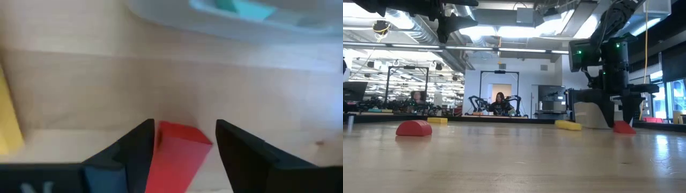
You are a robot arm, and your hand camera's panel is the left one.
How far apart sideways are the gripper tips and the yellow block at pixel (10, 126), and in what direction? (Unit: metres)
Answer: 0.109 m left, more or less.
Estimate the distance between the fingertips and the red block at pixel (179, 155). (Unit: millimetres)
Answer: Roughly 19 mm.
